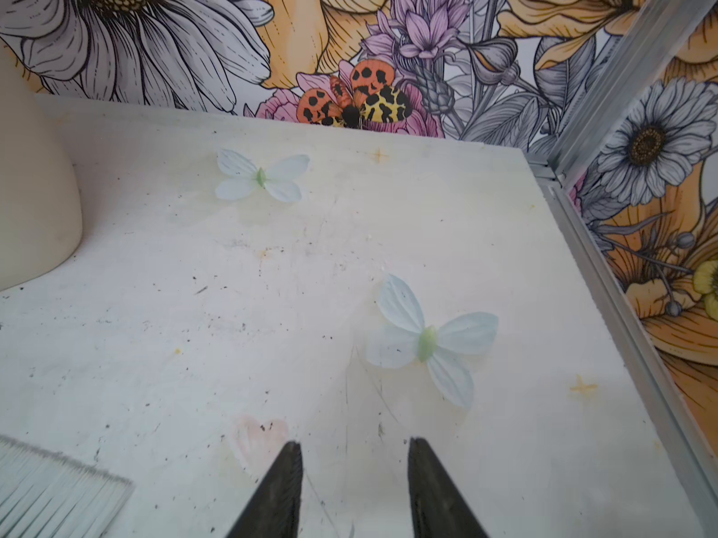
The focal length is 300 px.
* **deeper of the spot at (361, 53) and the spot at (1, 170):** spot at (361, 53)
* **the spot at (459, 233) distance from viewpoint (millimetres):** 317
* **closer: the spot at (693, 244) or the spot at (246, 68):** spot at (693, 244)
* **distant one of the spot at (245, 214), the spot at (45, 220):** spot at (245, 214)
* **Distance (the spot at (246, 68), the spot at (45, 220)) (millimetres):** 269
